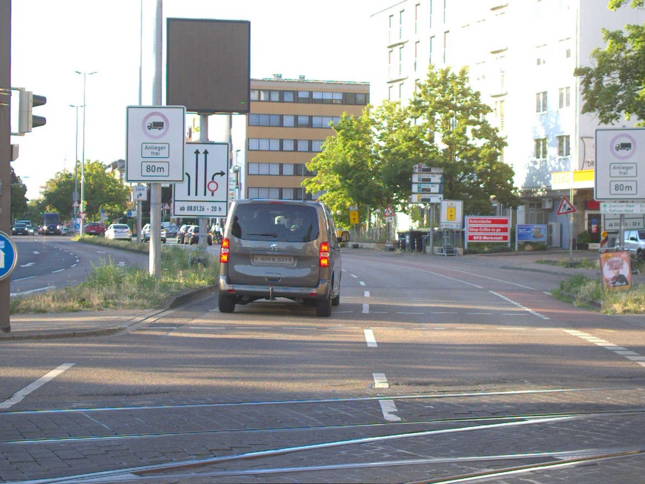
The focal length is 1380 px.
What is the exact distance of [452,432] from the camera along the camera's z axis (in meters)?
10.8

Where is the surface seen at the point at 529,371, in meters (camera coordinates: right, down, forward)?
(2.27, 1.41, 15.20)

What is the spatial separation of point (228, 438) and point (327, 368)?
4782mm

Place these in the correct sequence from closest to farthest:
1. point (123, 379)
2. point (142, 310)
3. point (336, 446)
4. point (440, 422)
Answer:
point (336, 446) → point (440, 422) → point (123, 379) → point (142, 310)

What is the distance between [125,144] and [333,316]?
8768 millimetres

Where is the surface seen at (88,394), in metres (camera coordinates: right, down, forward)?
(-2.13, 1.38, 12.53)

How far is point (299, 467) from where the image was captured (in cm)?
907

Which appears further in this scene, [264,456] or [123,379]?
[123,379]

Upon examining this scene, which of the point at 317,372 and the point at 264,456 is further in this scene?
the point at 317,372

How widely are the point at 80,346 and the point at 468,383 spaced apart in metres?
5.35

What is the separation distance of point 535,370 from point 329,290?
667 centimetres

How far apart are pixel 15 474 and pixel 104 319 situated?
12.9 meters

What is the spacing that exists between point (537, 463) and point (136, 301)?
14.9 m

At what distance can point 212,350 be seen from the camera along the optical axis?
55.3 ft

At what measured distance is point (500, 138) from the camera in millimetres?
80173

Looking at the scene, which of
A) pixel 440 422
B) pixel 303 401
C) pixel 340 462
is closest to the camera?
pixel 340 462

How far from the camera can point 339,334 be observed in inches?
780

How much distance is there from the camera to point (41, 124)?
1787 cm

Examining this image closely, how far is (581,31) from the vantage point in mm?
79276

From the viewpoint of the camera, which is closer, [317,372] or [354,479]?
[354,479]

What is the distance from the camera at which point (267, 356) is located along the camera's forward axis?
633 inches

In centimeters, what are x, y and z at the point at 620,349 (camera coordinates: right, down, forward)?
(397, 143, 1849)

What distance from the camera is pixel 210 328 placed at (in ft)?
66.2
